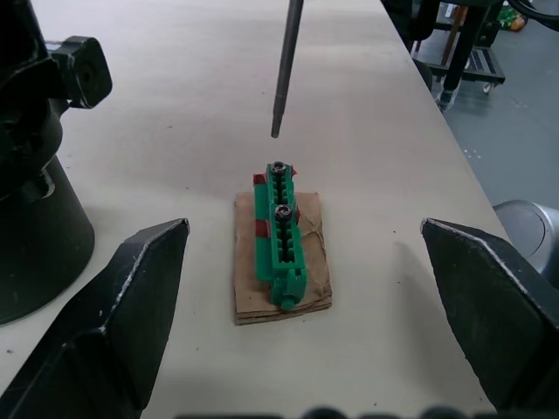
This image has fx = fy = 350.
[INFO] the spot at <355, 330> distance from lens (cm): 9.1
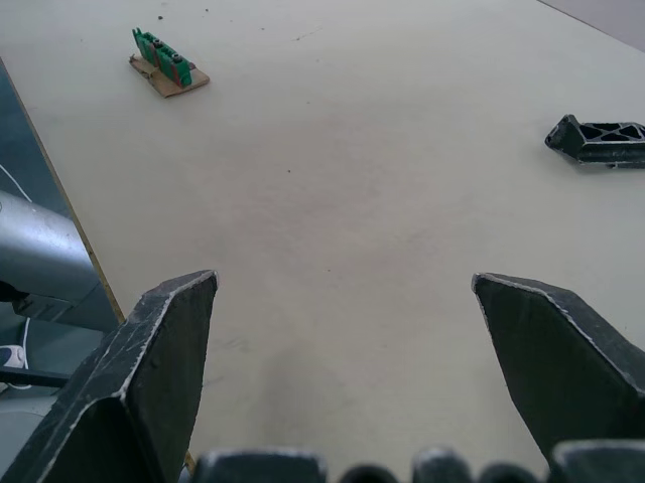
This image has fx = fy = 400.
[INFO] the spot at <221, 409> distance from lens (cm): 13.1
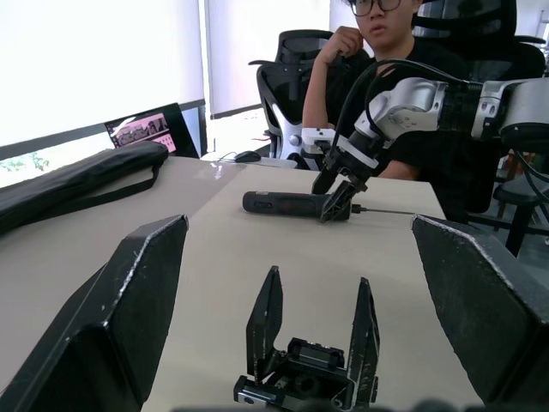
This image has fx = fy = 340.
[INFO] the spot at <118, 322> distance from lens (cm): 6.1
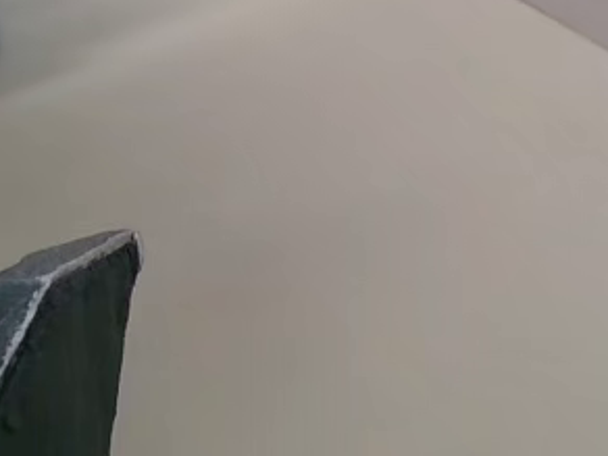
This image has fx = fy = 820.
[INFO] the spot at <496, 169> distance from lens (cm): 28.8
